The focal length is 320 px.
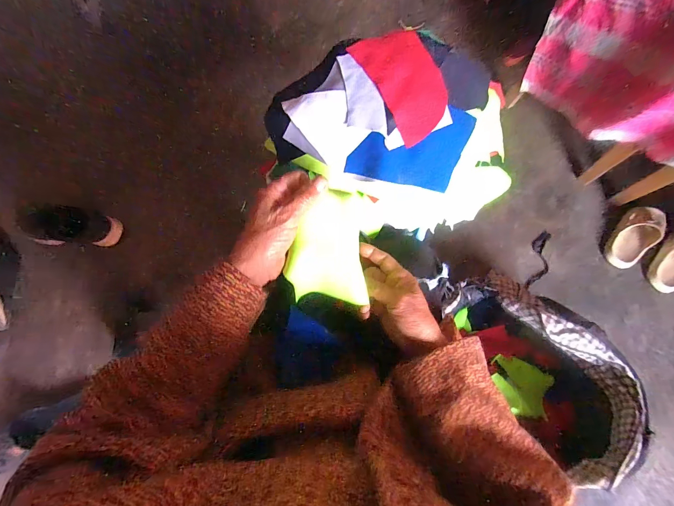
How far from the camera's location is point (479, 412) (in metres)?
0.327

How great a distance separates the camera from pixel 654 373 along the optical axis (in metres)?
0.802

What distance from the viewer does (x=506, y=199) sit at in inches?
41.18

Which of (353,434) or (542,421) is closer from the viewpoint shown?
(353,434)

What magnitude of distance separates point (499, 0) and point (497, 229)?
2.517 ft

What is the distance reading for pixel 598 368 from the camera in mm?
660

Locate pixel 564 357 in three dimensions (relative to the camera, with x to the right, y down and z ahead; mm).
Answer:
(500, 230, 709)

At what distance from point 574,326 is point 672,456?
17.51 inches

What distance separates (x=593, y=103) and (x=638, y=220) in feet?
1.115

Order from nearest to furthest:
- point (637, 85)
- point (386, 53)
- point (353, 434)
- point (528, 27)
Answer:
1. point (353, 434)
2. point (386, 53)
3. point (637, 85)
4. point (528, 27)

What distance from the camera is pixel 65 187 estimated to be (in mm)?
863

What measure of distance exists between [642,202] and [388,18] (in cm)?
104.3

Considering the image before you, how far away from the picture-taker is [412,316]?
0.363 meters

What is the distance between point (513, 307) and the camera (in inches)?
27.64

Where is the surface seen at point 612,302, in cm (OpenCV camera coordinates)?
(73.0, 13.0, 85.3)

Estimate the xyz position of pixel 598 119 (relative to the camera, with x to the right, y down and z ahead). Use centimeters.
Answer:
(68.2, -34.7, 84.0)

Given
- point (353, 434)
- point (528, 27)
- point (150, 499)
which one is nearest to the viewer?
point (150, 499)

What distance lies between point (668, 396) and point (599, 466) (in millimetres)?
417

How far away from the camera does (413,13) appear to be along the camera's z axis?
121.7 centimetres

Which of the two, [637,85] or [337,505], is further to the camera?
[637,85]

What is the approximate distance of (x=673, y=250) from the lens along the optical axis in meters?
0.848

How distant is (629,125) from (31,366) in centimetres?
155.3

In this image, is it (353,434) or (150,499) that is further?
(353,434)
